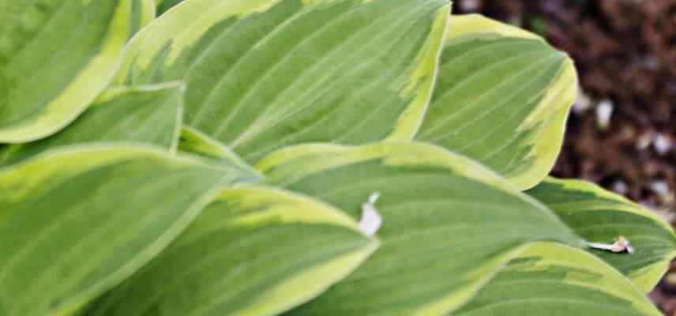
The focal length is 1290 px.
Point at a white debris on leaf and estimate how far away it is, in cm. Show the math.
Pixel: (614, 246)
Edges: (587, 245), (632, 247)
Apparent size = sqrt((632 - 587)^2 + (247 - 245)^2) = 45 px
Physical size: about 2.1 cm
Distance from the camera = focal length * physical size / apparent size = 1290 * 2.1 / 45 = 60.2 cm
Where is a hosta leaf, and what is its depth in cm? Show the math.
Pixel: (501, 99)
Edges: (463, 16), (538, 181)
Apparent size = sqrt((538 - 463)^2 + (181 - 16)^2) = 181 px
Physical size: about 8.3 cm
Distance from the camera = focal length * physical size / apparent size = 1290 * 8.3 / 181 = 59.2 cm
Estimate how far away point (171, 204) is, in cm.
45.2
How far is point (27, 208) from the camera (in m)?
0.464
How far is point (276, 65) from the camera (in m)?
0.539
